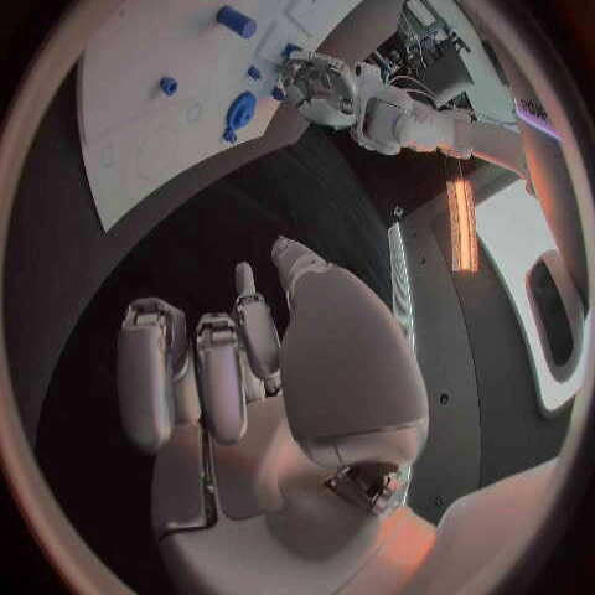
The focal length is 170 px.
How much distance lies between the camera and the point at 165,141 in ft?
0.456

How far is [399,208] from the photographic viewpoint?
8.775 ft

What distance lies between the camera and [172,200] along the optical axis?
0.840 ft

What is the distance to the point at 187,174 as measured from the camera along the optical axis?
0.806ft

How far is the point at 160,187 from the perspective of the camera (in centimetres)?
20.2

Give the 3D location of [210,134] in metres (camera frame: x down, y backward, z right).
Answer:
(-0.216, -0.206, -0.136)

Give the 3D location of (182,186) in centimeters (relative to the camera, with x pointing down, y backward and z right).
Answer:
(-17.3, -25.7, -21.3)

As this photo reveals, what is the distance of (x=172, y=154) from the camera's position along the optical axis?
16.7 cm

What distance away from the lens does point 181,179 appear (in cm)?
23.9

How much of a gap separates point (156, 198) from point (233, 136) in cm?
16.2

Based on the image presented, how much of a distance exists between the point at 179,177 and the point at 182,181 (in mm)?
19

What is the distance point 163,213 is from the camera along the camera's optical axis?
251 millimetres

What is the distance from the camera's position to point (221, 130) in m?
0.222

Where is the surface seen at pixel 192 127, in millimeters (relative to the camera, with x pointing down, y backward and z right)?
(-191, -162, -139)
